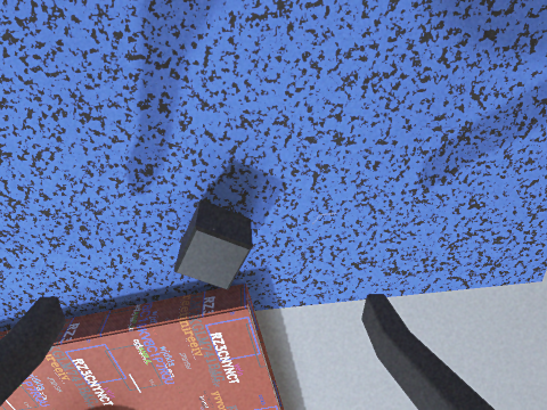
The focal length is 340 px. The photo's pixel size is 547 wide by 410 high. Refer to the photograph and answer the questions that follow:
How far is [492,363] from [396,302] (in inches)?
3.34

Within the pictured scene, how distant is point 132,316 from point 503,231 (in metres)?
0.178

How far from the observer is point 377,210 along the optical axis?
0.505ft

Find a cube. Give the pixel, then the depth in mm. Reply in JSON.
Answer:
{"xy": [214, 245], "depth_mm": 126}

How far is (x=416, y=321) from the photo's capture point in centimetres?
19.0

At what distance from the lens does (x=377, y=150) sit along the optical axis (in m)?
0.141

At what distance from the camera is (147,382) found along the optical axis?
6.71 inches

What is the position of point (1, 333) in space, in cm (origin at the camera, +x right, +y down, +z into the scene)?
(-14.0, 6.6, 16.6)

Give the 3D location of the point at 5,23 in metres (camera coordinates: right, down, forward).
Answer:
(-0.088, -0.060, 0.106)

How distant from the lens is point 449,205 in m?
0.156

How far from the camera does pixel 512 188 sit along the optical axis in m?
0.155

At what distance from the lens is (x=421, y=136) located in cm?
14.0

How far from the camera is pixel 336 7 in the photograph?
0.115 metres

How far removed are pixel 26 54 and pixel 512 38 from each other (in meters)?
0.167

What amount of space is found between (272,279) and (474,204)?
9.6cm
